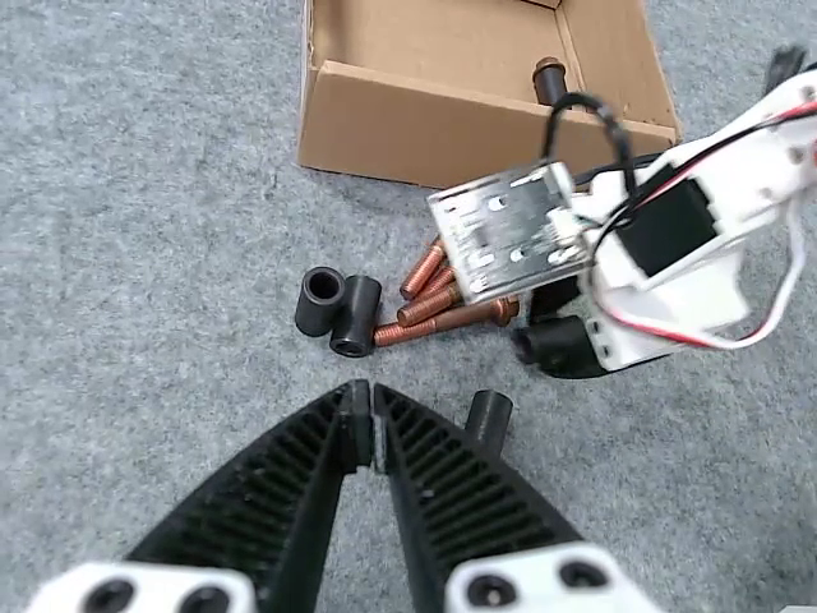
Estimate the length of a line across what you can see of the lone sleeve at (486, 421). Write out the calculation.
Physical span: about 1.7 cm
Opposite edges: (468, 417), (507, 427)
Span in pixels = sqrt((507 - 468)^2 + (427 - 417)^2) = 40 px
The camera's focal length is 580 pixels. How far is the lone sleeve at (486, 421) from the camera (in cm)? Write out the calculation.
Distance from the camera = focal length * physical span / span in pixels = 580 * 1.7 / 40 = 24.6 cm
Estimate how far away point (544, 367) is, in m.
0.245
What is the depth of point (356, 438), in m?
0.122
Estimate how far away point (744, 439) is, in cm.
27.7
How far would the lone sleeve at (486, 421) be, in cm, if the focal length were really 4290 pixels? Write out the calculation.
Distance from the camera = focal length * physical span / span in pixels = 4290 * 1.7 / 40 = 182.3 cm
